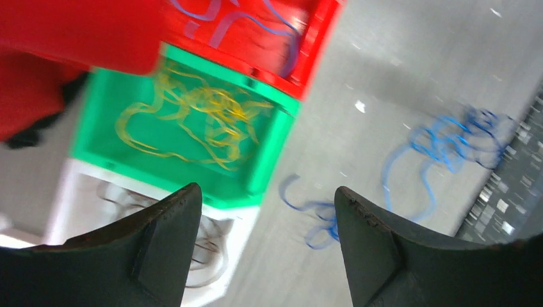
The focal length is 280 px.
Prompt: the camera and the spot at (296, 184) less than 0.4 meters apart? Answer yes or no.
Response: Yes

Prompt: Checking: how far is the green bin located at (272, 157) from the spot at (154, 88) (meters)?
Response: 0.147 meters

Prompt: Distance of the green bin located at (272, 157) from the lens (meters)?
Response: 0.288 meters

